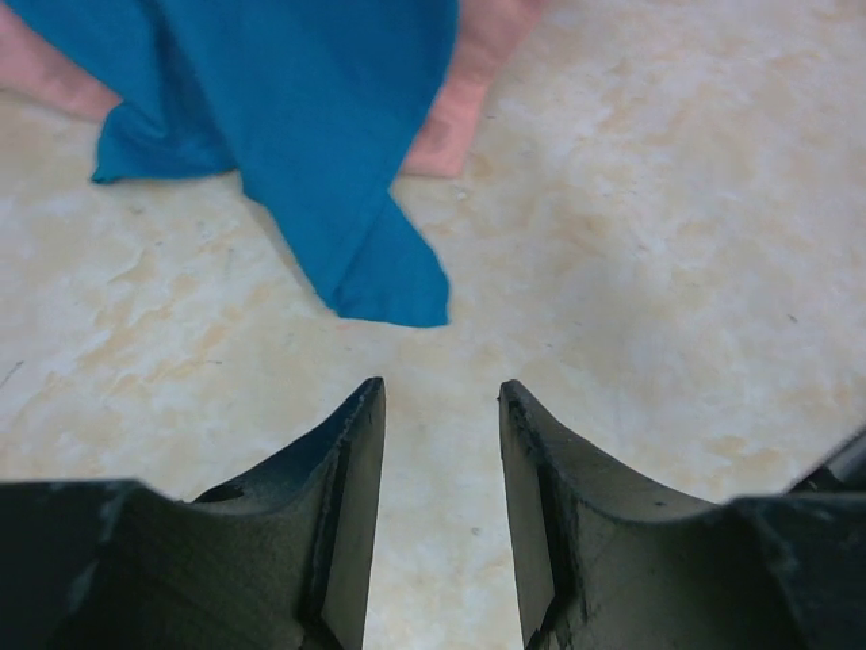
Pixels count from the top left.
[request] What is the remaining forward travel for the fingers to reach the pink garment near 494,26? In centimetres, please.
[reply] roughly 20.8 centimetres
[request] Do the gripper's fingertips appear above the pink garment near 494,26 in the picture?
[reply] no
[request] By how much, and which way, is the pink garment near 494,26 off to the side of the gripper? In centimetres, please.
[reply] right: 2.5 centimetres
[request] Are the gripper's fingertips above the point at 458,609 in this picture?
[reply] yes
